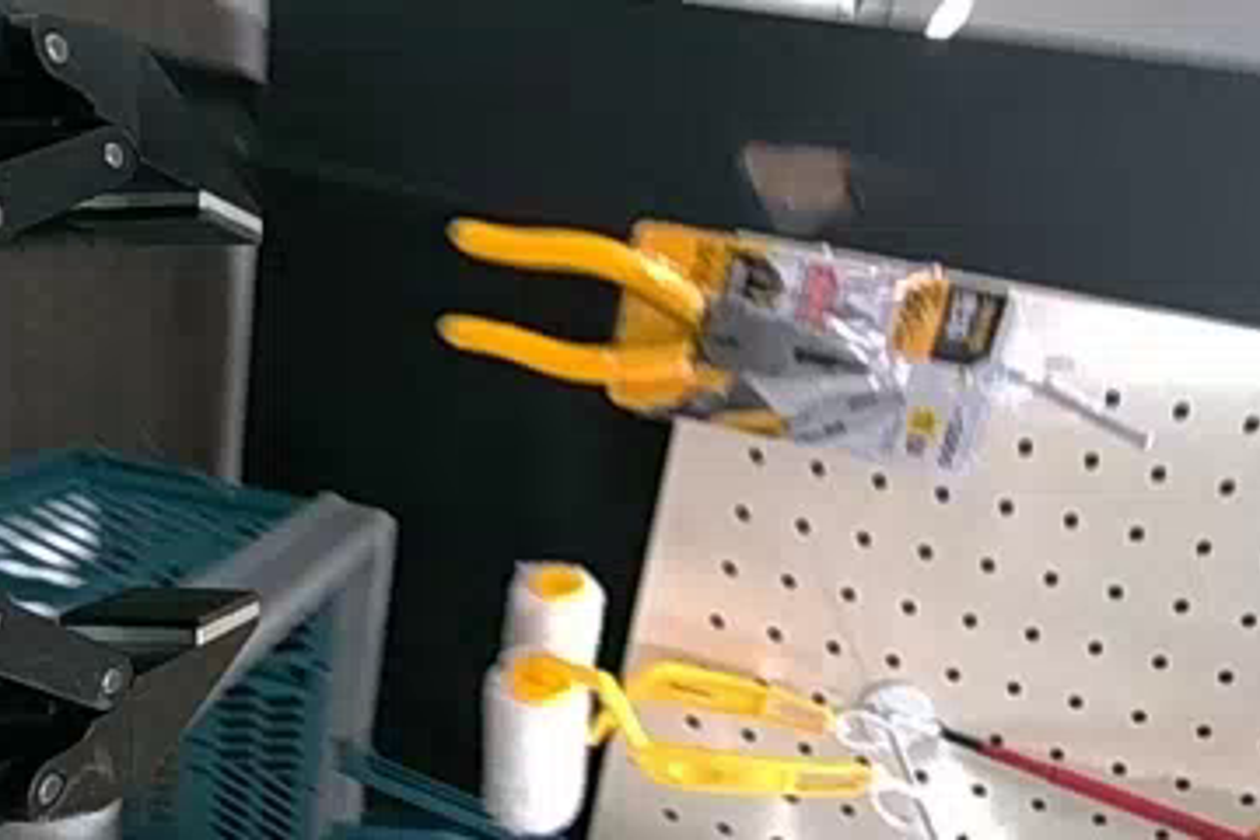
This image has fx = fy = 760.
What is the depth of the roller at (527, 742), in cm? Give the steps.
Physical size ≈ 4.2 cm
Edges: (484, 742), (586, 742)
Size in pixels = 586 - 484 = 102 px
Distance = focal length · physical size / size in pixels = 760 · 4.2 / 102 = 31.3 cm
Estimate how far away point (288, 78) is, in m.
0.426
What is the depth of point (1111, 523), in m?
0.345
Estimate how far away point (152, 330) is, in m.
0.395
